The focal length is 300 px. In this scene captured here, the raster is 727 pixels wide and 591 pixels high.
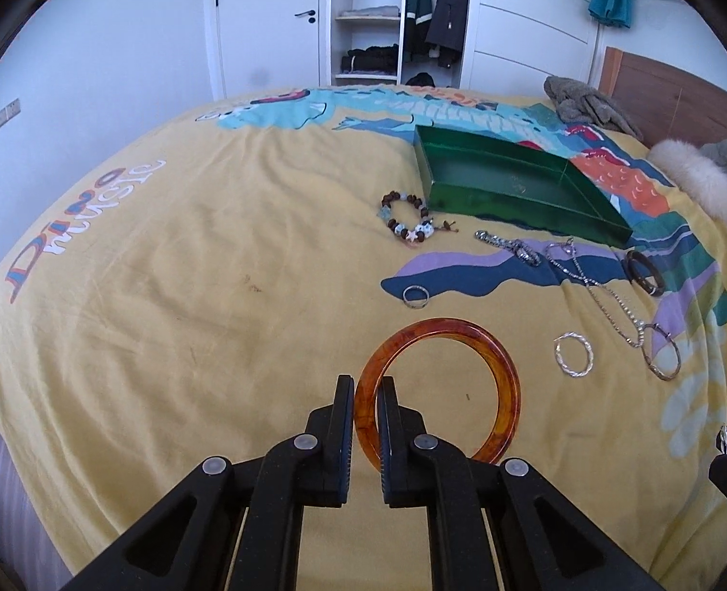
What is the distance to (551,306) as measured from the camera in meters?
0.222

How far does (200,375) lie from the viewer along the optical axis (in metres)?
0.173

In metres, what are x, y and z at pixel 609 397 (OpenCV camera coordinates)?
(0.194, 0.078, 0.162)

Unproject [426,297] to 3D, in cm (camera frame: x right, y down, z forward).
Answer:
(5.0, 0.2, 23.0)

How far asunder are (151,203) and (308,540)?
43.2 cm

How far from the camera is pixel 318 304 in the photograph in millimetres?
222

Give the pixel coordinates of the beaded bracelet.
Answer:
(409,219)

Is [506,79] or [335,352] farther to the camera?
[506,79]

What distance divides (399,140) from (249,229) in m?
0.298

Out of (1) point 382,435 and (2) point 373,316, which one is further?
(2) point 373,316

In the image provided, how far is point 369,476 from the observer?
14.2cm

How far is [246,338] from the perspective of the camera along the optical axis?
0.644 ft

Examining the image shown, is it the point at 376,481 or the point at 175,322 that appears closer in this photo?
the point at 376,481

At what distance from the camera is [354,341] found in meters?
0.201

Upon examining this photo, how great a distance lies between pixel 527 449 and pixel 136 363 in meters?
0.279

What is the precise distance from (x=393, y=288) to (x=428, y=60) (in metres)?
1.804

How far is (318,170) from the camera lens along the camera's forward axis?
1.179 ft

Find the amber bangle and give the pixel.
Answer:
(454,335)

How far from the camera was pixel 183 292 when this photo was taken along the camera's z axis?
0.716 feet
